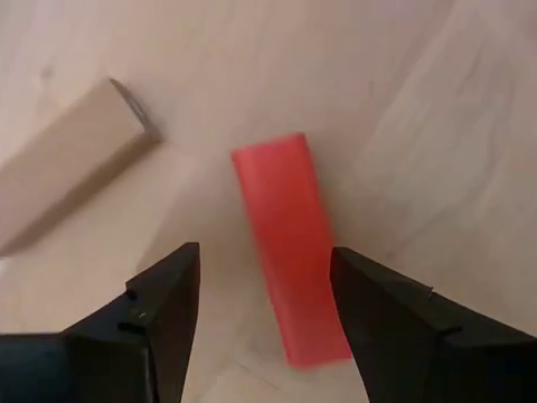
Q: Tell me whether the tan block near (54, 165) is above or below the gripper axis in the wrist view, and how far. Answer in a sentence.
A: Nudge it 2.6 cm up.
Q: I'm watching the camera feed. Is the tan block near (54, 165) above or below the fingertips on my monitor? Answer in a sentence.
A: The tan block near (54, 165) appears above the fingertips in the photo.
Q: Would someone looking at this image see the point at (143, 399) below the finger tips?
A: Yes.
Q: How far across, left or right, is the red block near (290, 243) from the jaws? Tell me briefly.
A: Close to 0.7 cm right.
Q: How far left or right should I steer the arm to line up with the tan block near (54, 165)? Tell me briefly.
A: Approximately 7.3 cm left.
